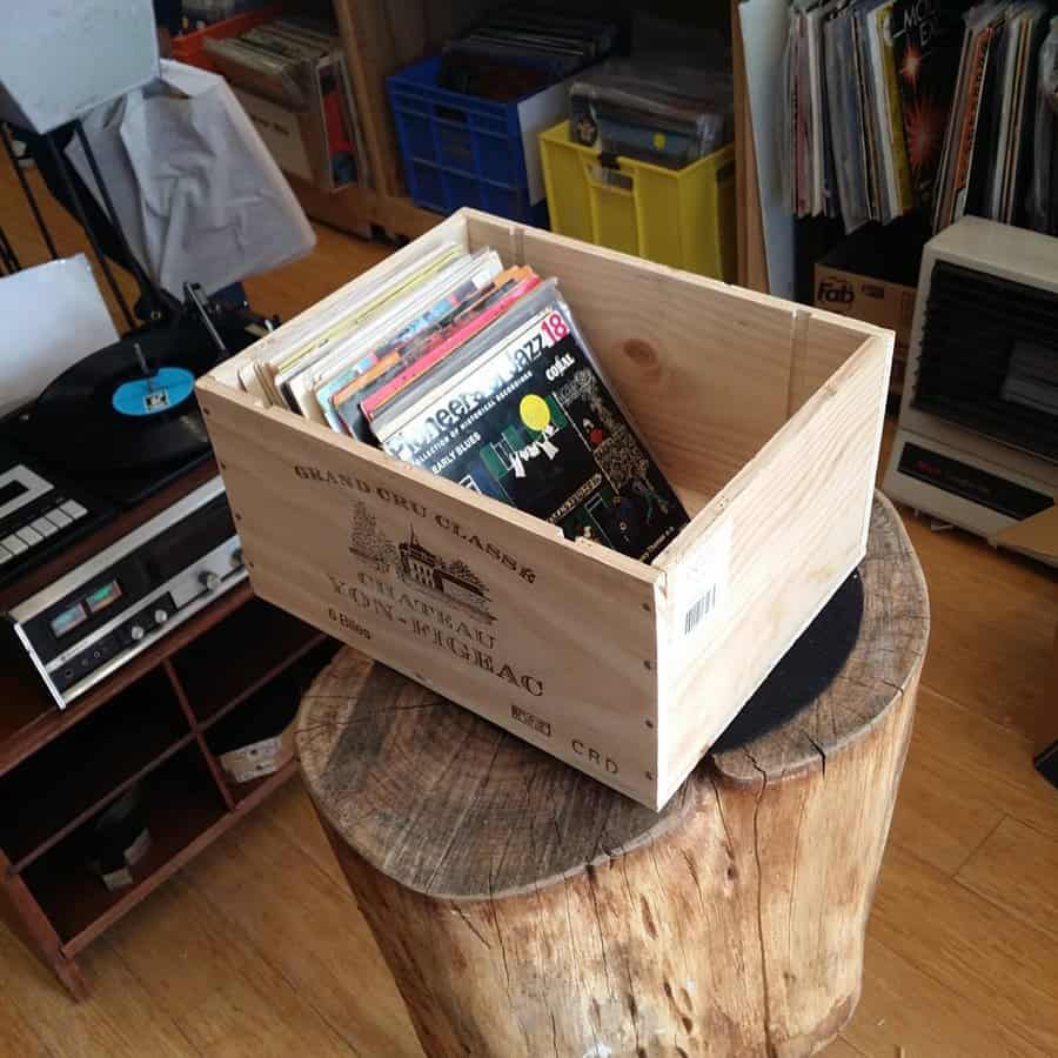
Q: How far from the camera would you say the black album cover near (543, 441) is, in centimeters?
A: 119.2 cm.
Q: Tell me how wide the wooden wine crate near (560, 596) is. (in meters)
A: 0.360 m.
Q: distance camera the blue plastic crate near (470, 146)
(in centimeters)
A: 229.7 cm.
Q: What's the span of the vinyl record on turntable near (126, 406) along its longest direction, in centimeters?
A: 16.6 cm.
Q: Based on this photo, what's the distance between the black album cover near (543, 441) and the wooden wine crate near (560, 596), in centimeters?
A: 19.3 cm.
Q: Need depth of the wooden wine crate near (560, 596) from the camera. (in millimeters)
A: 1026 mm.
